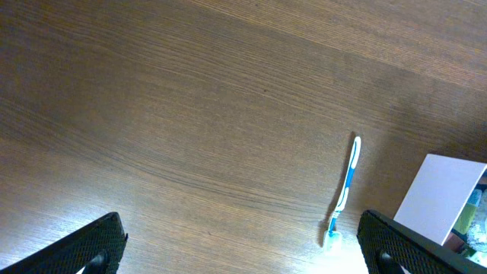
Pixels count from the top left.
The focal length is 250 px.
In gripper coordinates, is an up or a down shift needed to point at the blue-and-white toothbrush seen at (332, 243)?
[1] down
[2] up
1
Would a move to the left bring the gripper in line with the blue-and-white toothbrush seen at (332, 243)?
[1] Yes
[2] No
2
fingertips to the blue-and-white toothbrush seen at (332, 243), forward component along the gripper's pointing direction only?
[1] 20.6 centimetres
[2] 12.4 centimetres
1
